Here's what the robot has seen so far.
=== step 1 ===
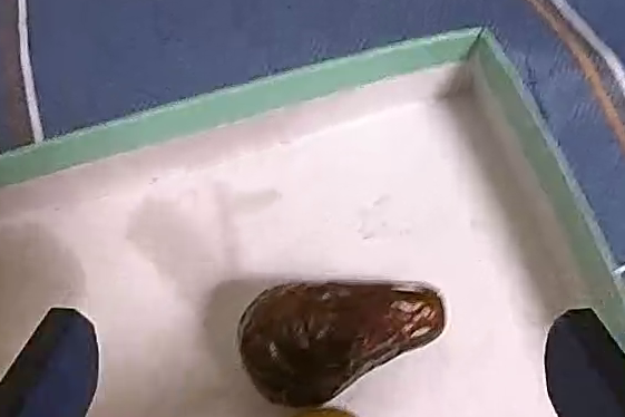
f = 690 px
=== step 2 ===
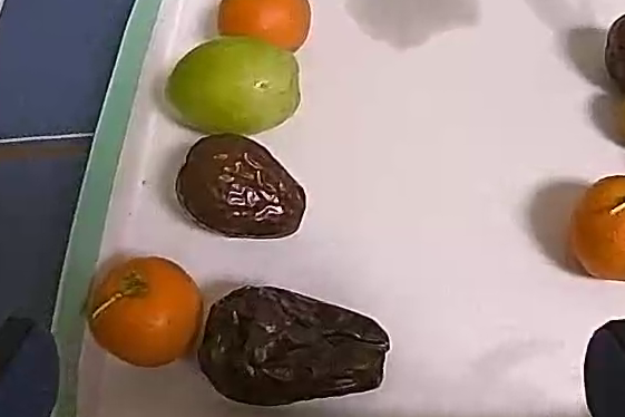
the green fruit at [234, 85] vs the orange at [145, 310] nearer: The orange
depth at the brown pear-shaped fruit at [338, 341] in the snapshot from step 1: 16 cm
